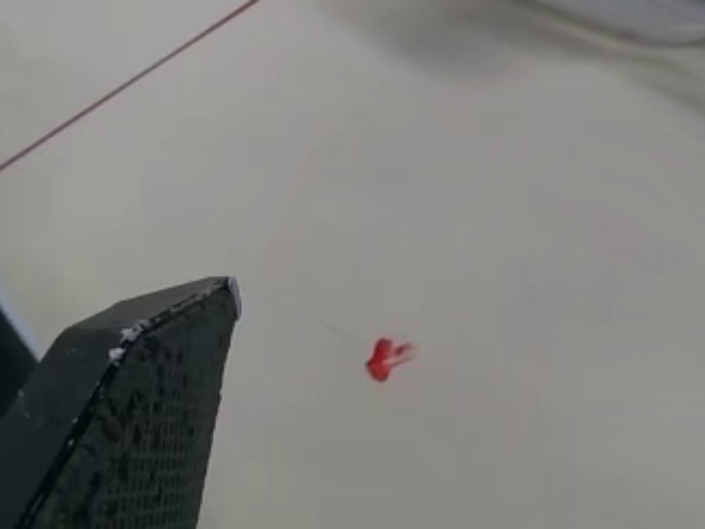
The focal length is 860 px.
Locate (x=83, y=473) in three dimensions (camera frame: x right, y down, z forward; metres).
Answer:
(-0.019, 0.015, 0.066)

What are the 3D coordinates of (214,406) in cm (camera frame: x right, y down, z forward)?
(-1.5, 1.6, 9.9)

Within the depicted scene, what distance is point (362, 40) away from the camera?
13.20 inches

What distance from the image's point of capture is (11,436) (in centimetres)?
6.7

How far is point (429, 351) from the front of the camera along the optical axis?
23.9 cm

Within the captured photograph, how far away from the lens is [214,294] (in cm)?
9.8

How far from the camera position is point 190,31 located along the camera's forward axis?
34.1cm

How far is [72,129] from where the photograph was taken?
11.87 inches

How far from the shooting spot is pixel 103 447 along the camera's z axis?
0.069 m

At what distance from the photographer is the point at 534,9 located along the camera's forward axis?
34.7 cm

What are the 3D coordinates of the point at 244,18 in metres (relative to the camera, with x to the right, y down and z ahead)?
(-0.042, -0.096, 0.345)

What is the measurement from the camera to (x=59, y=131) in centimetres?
30.6

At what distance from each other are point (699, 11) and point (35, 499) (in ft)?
0.993
